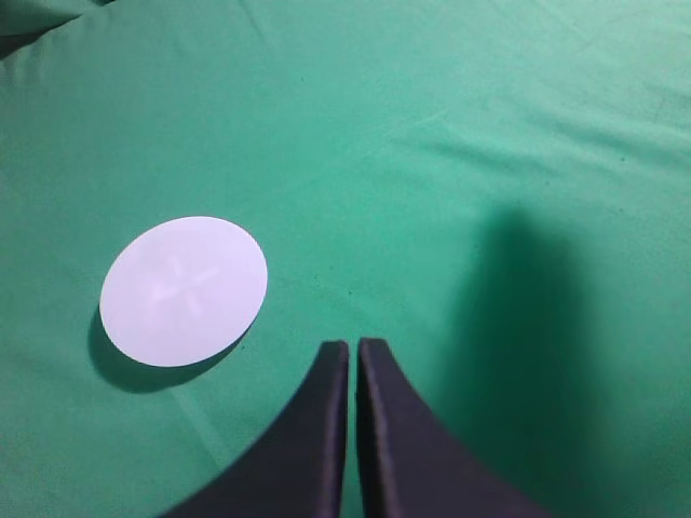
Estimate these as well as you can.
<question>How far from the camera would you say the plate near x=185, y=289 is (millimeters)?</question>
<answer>It's roughly 382 mm from the lens.</answer>
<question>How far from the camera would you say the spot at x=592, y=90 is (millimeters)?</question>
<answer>Approximately 404 mm.</answer>
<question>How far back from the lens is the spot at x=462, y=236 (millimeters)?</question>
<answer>364 mm or so.</answer>
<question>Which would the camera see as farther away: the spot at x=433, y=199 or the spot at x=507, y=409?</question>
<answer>My answer is the spot at x=433, y=199.</answer>
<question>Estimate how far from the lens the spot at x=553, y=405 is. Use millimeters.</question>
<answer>Close to 299 mm.</answer>
